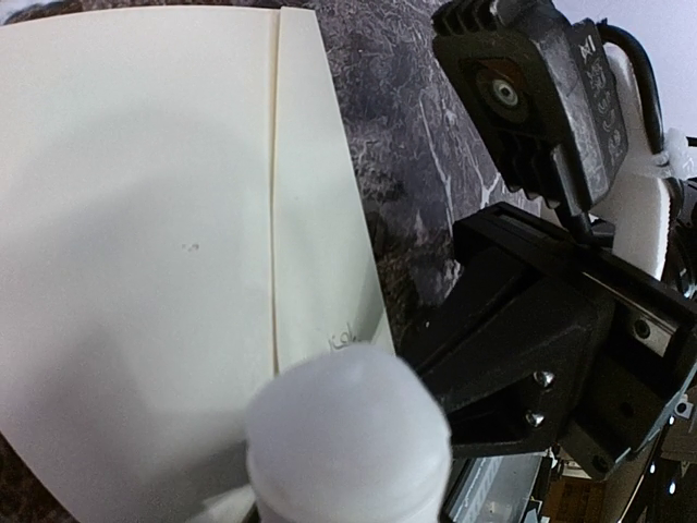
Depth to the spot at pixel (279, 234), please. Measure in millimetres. 90
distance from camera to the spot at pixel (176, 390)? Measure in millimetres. 67
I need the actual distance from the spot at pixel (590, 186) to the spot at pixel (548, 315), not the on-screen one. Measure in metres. 0.035
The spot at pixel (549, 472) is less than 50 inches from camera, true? yes
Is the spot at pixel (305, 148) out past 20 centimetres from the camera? no
